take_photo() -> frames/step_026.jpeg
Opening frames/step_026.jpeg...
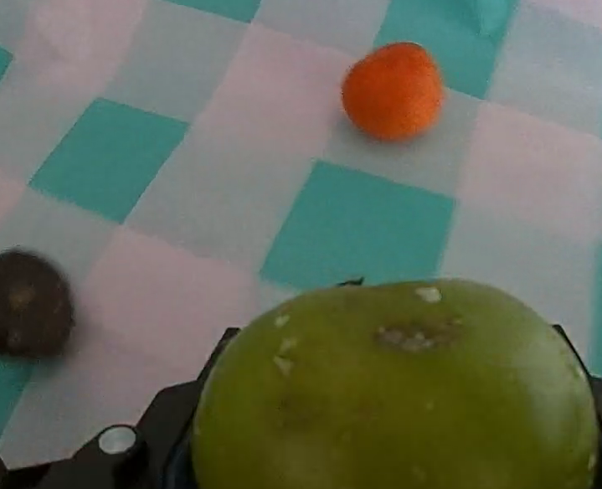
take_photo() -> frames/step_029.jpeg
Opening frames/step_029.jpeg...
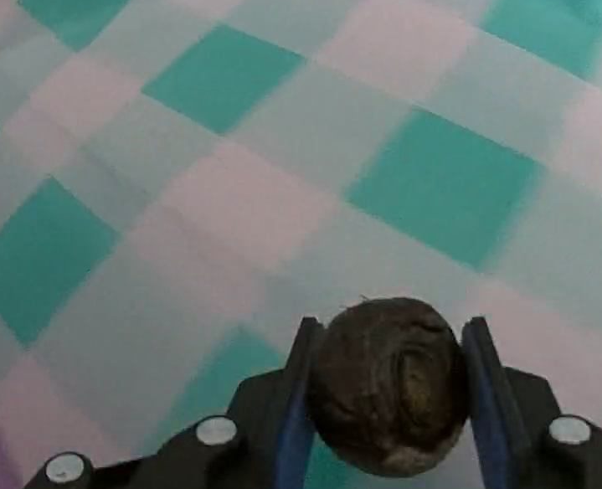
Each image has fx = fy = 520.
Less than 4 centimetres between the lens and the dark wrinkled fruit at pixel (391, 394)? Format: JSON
{"value": false}
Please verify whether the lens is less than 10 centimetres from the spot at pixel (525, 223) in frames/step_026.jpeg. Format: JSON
{"value": false}
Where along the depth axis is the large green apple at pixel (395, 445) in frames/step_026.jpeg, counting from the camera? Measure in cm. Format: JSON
{"value_cm": 6}
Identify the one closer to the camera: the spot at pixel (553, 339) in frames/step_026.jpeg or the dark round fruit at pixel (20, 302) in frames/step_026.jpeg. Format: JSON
{"value": "spot at pixel (553, 339) in frames/step_026.jpeg"}
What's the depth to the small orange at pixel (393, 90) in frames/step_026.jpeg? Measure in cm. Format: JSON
{"value_cm": 18}
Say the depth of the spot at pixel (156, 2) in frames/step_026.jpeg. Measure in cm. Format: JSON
{"value_cm": 22}
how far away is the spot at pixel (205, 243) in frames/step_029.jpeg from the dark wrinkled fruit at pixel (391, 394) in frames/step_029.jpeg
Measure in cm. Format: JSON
{"value_cm": 11}
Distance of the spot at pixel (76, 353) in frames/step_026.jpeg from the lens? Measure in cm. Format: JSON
{"value_cm": 16}
